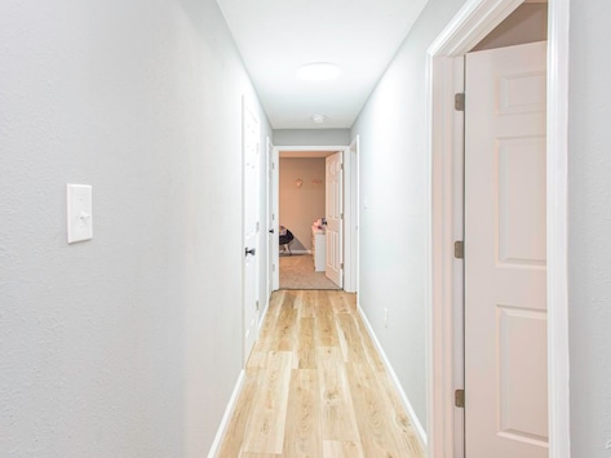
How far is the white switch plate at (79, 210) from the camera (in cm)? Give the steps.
Edge pixels: (79, 184), (79, 242)
Actual span ≈ 12.3 cm
Apparent span = 242 - 184 = 58 px
Focal length ≈ 380 px
Distance from the camera = focal length * actual span / apparent span = 380 * 12.3 / 58 = 80.6 cm
